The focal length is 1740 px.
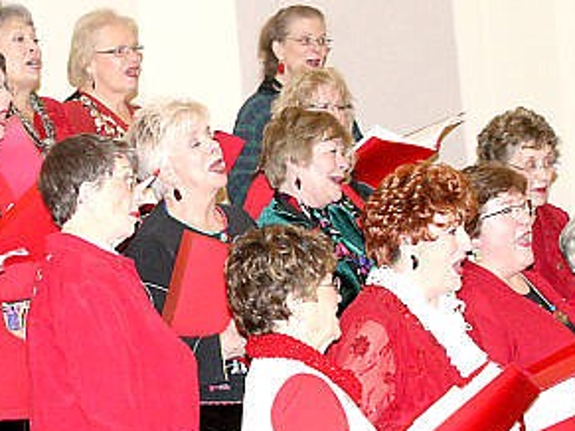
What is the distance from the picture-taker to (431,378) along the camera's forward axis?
3.48 metres

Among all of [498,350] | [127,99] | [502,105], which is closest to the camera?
[498,350]

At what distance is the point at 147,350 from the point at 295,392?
34 cm

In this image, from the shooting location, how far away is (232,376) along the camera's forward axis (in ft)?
12.7

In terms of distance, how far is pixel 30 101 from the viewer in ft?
14.5

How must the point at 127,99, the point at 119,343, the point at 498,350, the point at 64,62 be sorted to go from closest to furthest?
1. the point at 119,343
2. the point at 498,350
3. the point at 127,99
4. the point at 64,62

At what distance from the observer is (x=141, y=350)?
330 cm

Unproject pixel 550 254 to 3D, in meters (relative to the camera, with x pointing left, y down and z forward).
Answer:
(-0.71, 0.10, 4.79)

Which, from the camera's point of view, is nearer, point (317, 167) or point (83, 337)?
point (83, 337)

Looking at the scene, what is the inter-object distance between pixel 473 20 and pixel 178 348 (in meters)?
4.88

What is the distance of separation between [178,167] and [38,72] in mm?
687

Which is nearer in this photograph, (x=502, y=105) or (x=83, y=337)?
(x=83, y=337)

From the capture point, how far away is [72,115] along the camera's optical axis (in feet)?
15.1

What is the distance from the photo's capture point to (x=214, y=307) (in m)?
3.71

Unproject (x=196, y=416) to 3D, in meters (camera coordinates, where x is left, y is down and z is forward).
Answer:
(0.18, 0.39, 3.38)

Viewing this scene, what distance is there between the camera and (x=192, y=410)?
3375mm

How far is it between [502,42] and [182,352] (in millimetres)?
4965

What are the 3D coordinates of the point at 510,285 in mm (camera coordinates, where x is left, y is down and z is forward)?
(-509, 160, 4031)

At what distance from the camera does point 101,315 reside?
328 centimetres

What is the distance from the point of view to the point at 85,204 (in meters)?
3.42

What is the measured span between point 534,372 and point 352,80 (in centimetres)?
412

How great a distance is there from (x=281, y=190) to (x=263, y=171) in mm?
91

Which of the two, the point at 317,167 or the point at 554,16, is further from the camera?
the point at 554,16
